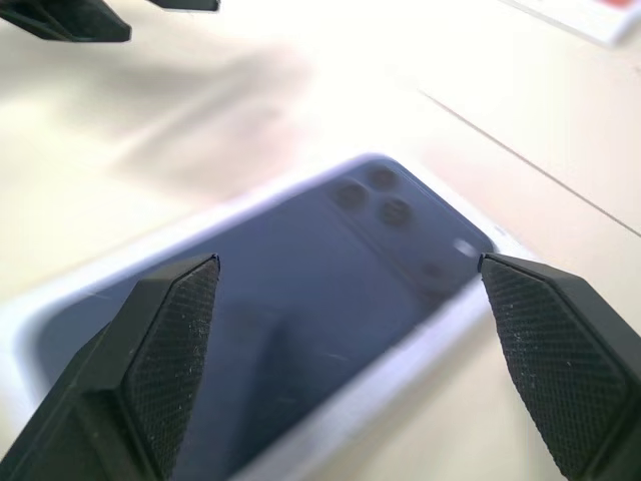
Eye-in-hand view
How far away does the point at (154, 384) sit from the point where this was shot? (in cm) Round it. 6
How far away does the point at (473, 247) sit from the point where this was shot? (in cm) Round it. 17
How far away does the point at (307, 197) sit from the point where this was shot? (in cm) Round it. 18
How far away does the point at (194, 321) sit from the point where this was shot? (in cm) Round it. 8
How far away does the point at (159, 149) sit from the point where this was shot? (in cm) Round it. 22
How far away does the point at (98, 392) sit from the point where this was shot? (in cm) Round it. 5
